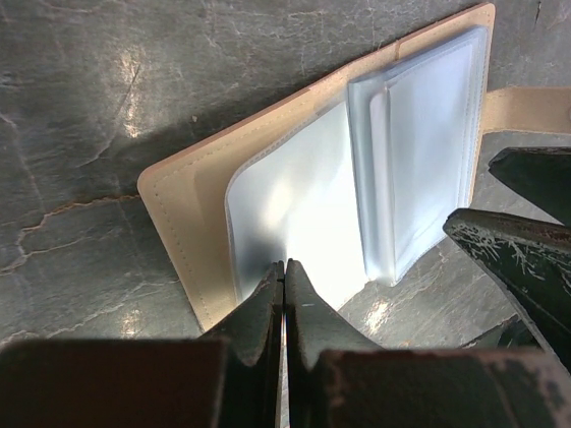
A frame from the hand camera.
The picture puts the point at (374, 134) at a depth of 0.140 meters.
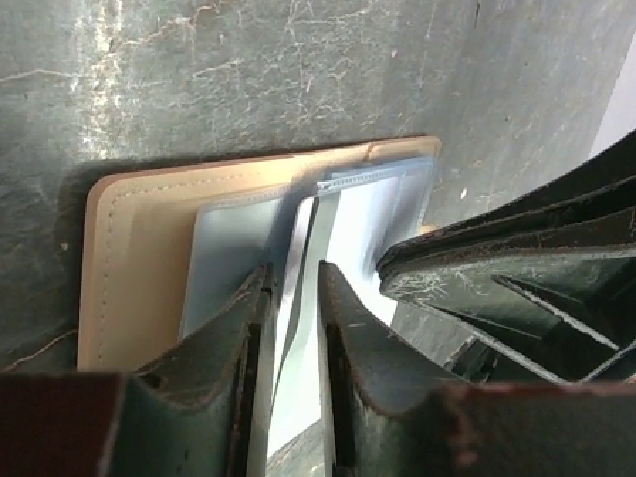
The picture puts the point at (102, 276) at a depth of 0.104 meters.
